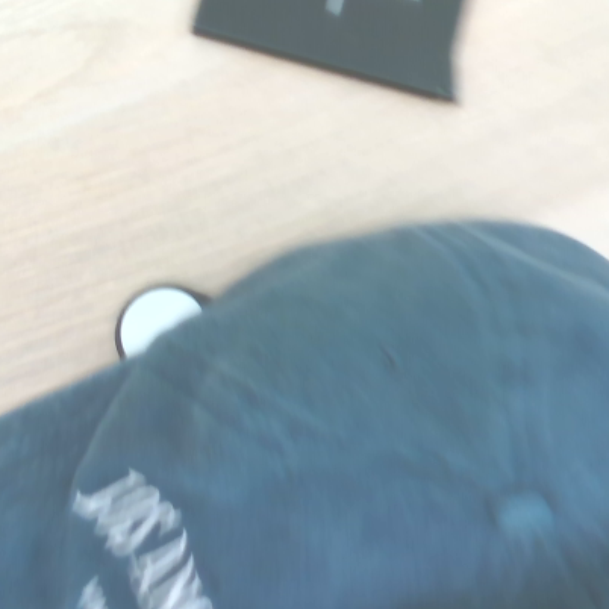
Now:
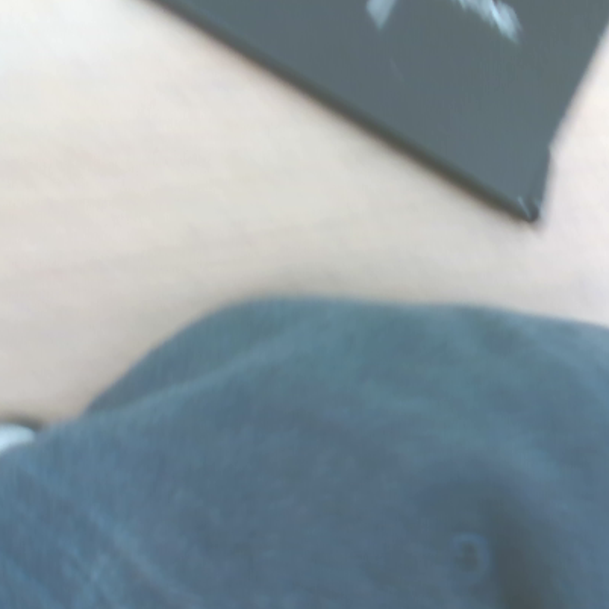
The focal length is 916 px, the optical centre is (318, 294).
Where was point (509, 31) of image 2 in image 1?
out of view
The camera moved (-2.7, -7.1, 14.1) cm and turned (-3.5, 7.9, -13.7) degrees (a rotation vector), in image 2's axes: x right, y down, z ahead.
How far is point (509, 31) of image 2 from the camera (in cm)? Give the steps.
Match in image 1: out of view, so can't triangulate
Estimated depth ≈ 21.7 cm
